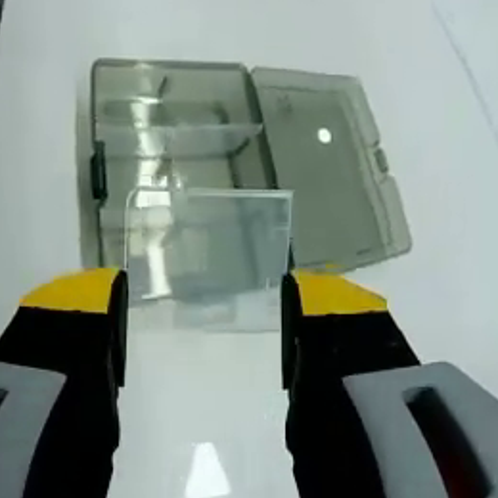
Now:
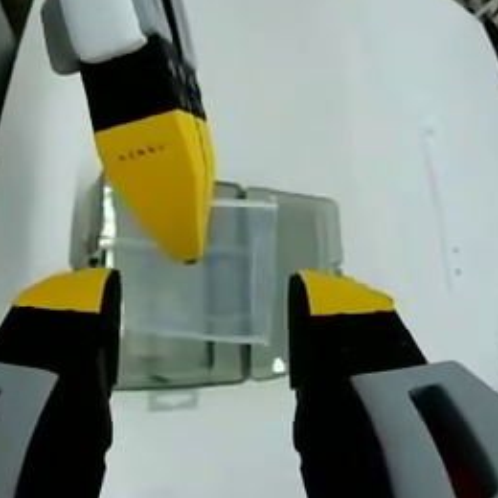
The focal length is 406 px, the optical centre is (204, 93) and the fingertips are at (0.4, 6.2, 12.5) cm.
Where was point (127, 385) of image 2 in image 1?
[157, 297]
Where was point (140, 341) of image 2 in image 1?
[168, 256]
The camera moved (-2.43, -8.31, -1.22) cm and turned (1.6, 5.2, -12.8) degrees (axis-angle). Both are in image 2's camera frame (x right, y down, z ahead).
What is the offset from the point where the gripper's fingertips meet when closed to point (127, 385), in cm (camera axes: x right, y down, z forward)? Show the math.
Match in image 1: (157, 297)
Lens distortion: too large to triangulate
Depth by eye ~ 20.7 cm
Right of the camera ~ -4.9 cm
Down from the camera ~ 18.7 cm
From the fingertips = (right, down, depth) - fingertips = (-4.9, 18.7, 20.7) - (0.4, 6.2, 12.5) = (-5.3, 12.5, 8.2) cm
Between the fingers? no
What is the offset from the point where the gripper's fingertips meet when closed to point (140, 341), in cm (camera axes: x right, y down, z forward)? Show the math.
Match in image 1: (168, 256)
Lens distortion: too large to triangulate
Depth by eye ~ 26.2 cm
Right of the camera ~ -4.8 cm
Down from the camera ~ 18.7 cm
From the fingertips = (right, down, depth) - fingertips = (-4.8, 18.7, 26.2) - (0.4, 6.2, 12.5) = (-5.2, 12.5, 13.7) cm
Between the fingers? no
